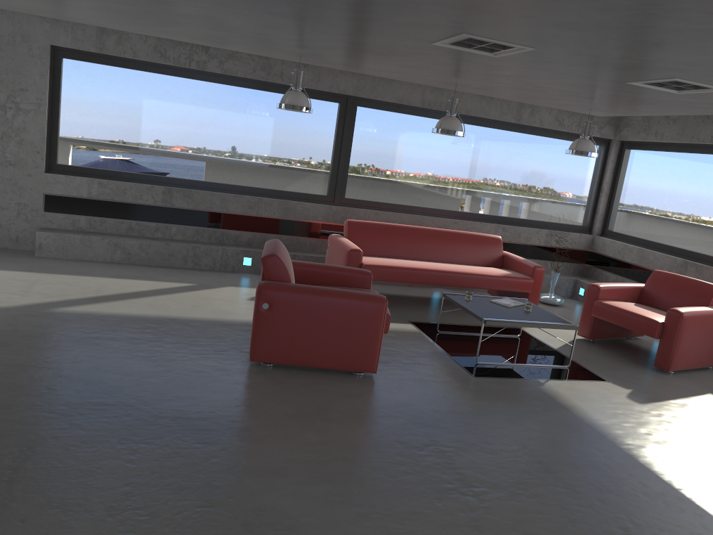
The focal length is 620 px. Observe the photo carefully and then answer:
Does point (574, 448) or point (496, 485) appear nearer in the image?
point (496, 485)

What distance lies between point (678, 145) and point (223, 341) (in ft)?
22.1

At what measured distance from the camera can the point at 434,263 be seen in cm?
786

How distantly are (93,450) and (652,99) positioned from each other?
5686 mm

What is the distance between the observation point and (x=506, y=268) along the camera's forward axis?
330 inches

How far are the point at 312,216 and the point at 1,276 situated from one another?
12.5 ft

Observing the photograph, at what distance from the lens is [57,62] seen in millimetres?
7400

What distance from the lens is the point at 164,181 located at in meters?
8.02

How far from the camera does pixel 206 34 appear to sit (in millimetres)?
5975

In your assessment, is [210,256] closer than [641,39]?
No

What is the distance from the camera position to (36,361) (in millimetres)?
4408

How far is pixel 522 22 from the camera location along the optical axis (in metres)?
3.66

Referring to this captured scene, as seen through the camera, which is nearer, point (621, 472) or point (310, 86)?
point (621, 472)

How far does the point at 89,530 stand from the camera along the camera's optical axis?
8.93 ft

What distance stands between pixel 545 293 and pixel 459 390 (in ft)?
14.4

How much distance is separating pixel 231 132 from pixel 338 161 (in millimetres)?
1487

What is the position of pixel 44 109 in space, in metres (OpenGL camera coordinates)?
(-3.70, 1.87, -7.38)

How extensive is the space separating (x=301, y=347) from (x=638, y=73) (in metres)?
3.34

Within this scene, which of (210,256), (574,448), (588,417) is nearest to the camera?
(574,448)

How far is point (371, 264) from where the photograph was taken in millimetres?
7146

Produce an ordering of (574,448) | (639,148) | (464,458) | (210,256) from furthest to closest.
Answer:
1. (639,148)
2. (210,256)
3. (574,448)
4. (464,458)

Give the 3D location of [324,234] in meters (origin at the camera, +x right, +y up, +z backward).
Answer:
(-0.45, 0.46, -8.64)

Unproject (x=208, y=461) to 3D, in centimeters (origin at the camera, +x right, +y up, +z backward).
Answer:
(-81, -106, -342)
